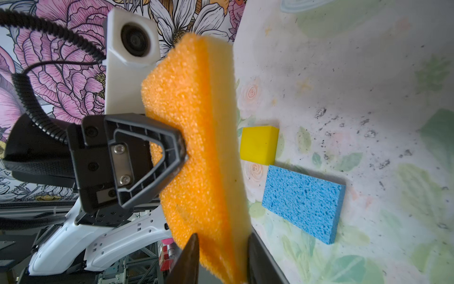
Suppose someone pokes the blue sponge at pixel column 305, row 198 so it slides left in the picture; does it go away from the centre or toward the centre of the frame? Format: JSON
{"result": "toward the centre"}
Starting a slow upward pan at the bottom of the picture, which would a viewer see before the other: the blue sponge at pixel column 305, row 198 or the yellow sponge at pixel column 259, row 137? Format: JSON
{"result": "the blue sponge"}
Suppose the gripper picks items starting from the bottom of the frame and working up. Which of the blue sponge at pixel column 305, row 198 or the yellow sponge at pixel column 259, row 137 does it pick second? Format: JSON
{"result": "the yellow sponge"}
